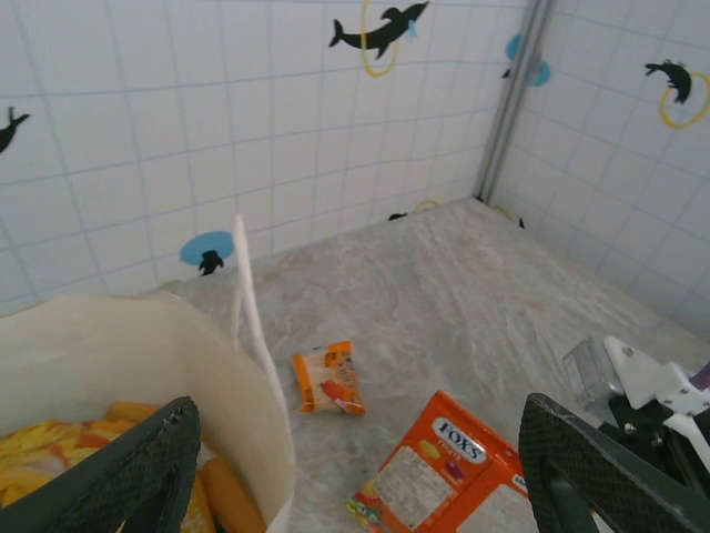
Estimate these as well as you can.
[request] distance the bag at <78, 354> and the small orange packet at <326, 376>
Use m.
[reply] 0.295 m.
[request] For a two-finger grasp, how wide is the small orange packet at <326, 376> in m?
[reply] 0.068 m.
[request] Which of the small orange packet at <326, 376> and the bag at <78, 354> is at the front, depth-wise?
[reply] The bag.
